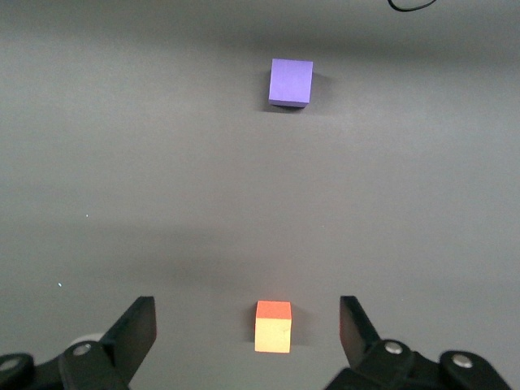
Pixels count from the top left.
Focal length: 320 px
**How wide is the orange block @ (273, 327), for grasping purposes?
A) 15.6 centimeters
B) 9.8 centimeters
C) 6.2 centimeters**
C) 6.2 centimeters

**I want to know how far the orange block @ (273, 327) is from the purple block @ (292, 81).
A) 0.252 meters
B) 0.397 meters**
B) 0.397 meters

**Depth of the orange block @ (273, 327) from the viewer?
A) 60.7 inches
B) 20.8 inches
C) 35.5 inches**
B) 20.8 inches

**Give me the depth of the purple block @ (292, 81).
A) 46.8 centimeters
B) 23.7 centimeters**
A) 46.8 centimeters

